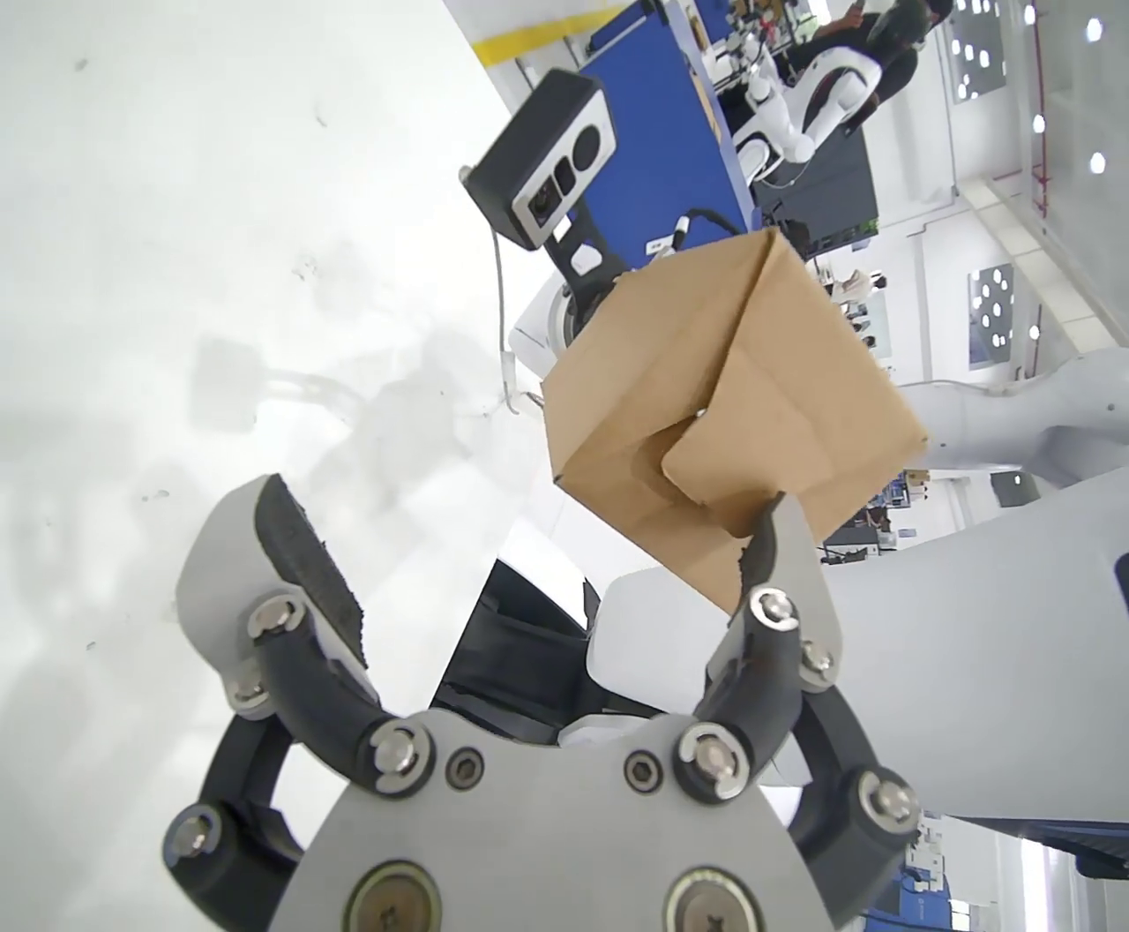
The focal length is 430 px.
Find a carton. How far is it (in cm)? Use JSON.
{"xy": [732, 397], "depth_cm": 10.9}
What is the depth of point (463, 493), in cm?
40.0
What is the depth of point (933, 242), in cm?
479.6
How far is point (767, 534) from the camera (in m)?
0.104
